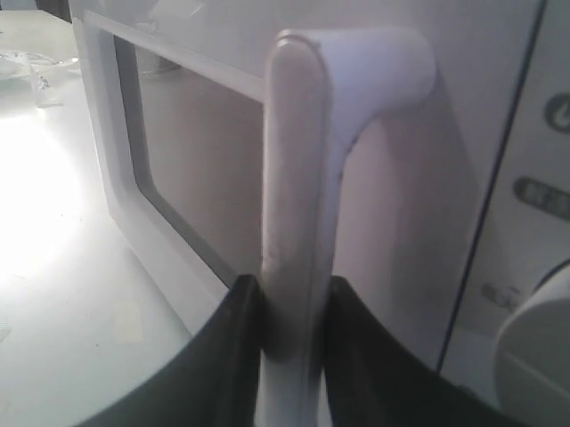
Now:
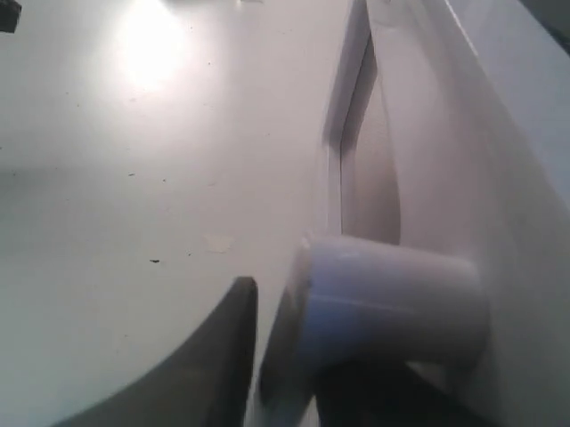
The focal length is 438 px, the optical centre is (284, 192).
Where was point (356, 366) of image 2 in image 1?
on the gripper
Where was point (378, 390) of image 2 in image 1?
on the gripper
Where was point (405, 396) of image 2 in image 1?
on the gripper
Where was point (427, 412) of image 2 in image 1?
on the gripper
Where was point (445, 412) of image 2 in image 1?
on the gripper
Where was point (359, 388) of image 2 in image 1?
on the gripper
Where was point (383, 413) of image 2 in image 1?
on the gripper
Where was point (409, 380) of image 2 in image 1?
on the gripper
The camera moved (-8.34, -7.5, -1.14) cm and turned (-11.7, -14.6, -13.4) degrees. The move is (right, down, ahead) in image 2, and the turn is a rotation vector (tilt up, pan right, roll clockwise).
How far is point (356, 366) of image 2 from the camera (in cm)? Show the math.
In image 1: it moves with the camera, so can't triangulate
Estimated depth ≈ 7.5 cm
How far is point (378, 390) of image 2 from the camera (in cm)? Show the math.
In image 1: it moves with the camera, so can't triangulate
Estimated depth ≈ 6.7 cm
